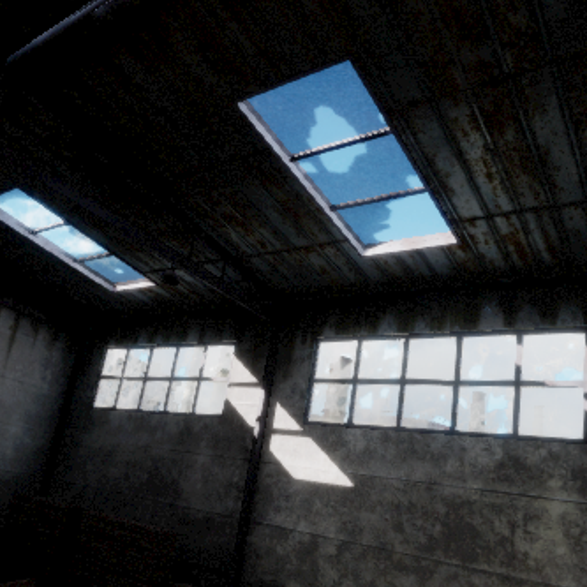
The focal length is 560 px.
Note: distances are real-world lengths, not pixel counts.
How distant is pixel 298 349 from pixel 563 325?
560cm

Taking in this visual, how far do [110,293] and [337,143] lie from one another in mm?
9745

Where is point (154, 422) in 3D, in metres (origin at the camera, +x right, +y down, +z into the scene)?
(-3.94, 3.65, 15.31)

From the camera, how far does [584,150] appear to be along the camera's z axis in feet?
27.2

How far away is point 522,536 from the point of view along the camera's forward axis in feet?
31.5

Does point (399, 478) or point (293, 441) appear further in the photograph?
point (293, 441)

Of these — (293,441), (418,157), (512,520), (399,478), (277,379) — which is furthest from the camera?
(277,379)

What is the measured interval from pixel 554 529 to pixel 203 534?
758 cm

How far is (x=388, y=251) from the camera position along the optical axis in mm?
11386

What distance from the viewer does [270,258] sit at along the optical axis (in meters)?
12.6

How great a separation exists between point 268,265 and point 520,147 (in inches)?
235

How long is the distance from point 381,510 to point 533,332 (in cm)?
443

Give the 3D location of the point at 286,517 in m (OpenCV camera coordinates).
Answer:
(-0.17, 4.92, 12.01)

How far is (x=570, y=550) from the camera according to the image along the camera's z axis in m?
9.18

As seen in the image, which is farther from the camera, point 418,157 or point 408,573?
point 408,573

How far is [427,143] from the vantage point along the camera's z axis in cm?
867

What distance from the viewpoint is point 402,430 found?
37.7ft

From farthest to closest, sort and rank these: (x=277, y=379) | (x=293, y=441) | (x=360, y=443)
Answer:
(x=277, y=379) → (x=293, y=441) → (x=360, y=443)

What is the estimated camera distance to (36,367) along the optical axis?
669 inches

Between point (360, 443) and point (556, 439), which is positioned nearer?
point (556, 439)

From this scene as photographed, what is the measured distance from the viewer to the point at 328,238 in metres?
11.4

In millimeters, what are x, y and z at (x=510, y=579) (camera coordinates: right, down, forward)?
(3588, 4792, 9429)

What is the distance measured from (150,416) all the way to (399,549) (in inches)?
312
